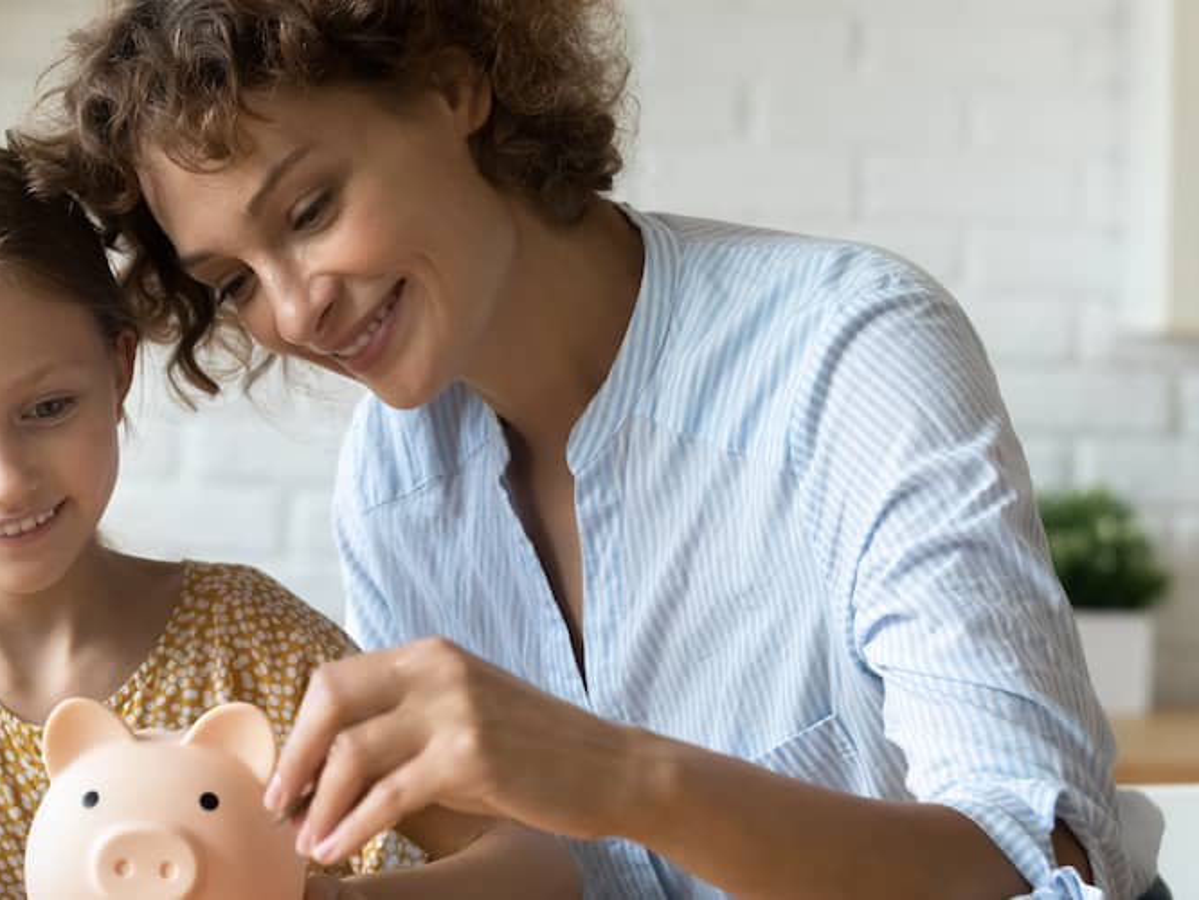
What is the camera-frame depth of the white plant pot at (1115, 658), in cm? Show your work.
Opposite edges: (1116, 611), (1116, 718)
True span across the view ≈ 12.9 cm
Span in pixels = 718 − 611 = 107 px
Focal length ≈ 2200 px
Depth = focal length × true span / span in pixels = 2200 × 12.9 / 107 = 265.2 cm
